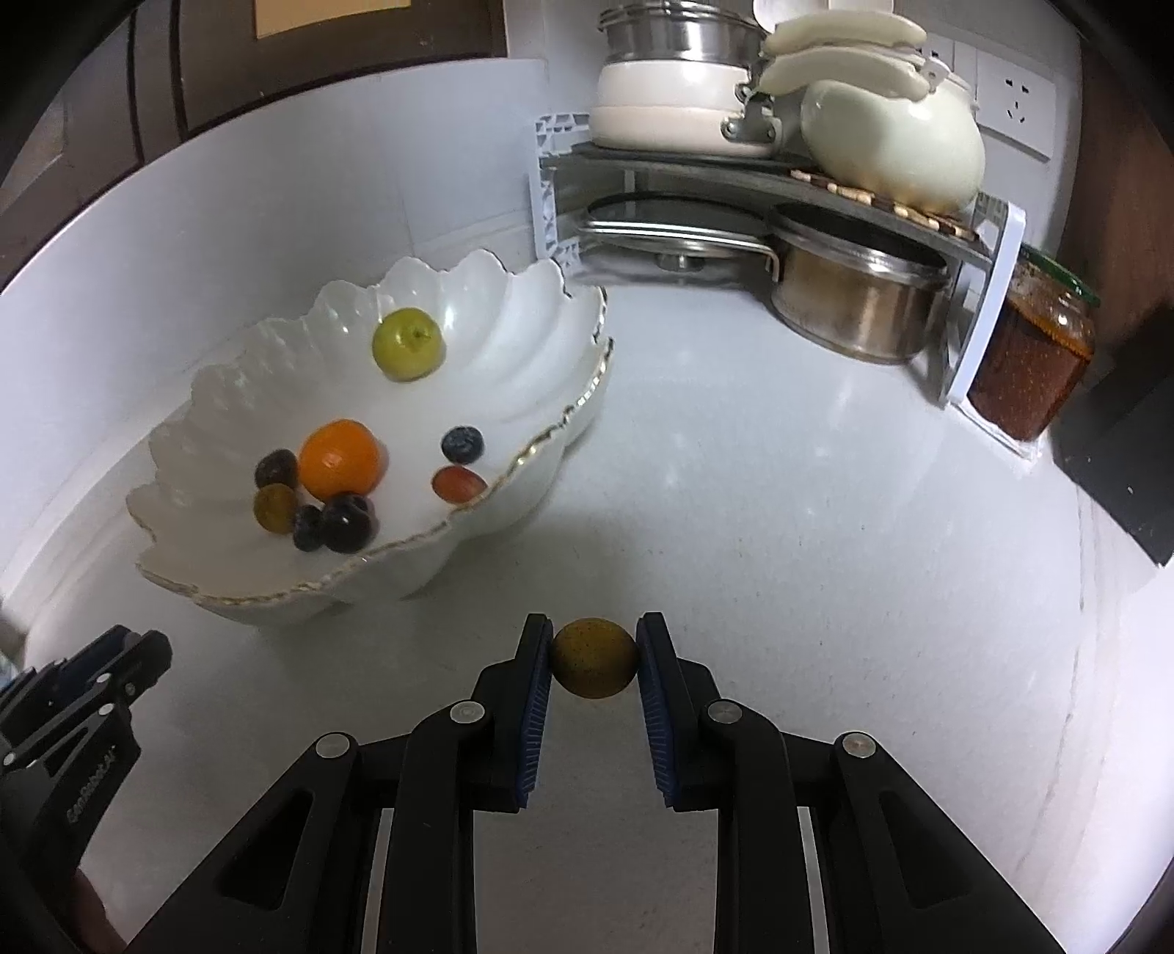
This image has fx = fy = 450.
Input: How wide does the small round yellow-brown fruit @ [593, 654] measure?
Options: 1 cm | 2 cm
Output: 2 cm
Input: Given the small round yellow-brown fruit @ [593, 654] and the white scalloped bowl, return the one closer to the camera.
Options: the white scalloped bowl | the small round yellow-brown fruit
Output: the small round yellow-brown fruit
